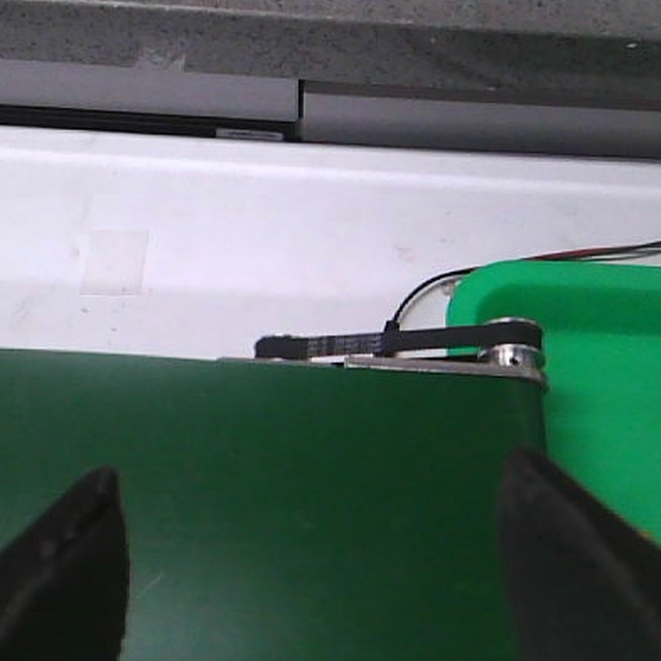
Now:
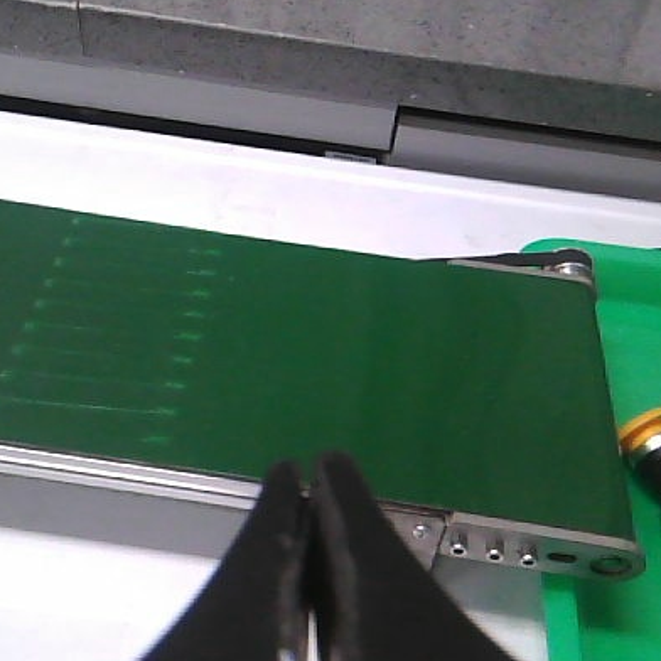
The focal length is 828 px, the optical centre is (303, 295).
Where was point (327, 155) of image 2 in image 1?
[220, 136]
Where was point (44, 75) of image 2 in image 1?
out of view
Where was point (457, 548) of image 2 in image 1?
out of view
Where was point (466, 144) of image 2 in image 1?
[395, 109]
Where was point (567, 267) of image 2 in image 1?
[508, 351]
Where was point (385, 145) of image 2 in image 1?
[292, 117]
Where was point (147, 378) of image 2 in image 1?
out of view
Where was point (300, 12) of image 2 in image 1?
out of view
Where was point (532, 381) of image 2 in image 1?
[450, 568]
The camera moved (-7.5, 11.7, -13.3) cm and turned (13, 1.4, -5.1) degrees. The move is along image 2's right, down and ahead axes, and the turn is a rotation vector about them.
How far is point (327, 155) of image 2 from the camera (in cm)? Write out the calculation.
Same point in image 1: (220, 136)
Lens distortion: small
With the camera's turn undone = (220, 136) rotated by (-13, -1.4, 5.1) degrees = (207, 318)
Parallax in y = 318 - 155 = 163 px
Pixels from centre = 318 - 295 = 23 px
Depth = (focal length × move down - pixels from centre × move ahead) / parallax = (828 × 11.7 - 23 × (-13.3)) / 163 = (9687.6 - (-305.9)) / 163 = 9993.5 / 163 = 61.3 cm
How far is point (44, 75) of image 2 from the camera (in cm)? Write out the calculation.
Same point in image 1: out of view, so can't triangulate
Estimated depth ≈ 59.7 cm
